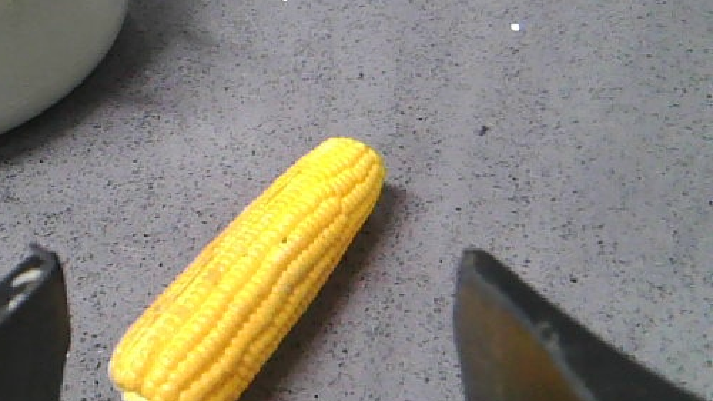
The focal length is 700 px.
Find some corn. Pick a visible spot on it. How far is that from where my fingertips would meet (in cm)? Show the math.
Where the fingertips would meet: pixel (266, 297), depth ≈ 11.7 cm
Corn: pixel (186, 361), depth ≈ 25.3 cm
Forward = object depth − fingertip depth = 25.3 − 11.7 = 13.6 cm
Right of the fingertips ≈ -2.8 cm
Down from the fingertips ≈ 6.0 cm
Straight-line distance = √(forward² + right² + down²) = √(13.6² + (-2.8)² + 6.0²) = 15.1 cm
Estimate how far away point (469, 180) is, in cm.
35.8
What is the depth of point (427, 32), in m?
0.444
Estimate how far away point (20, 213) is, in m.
0.372
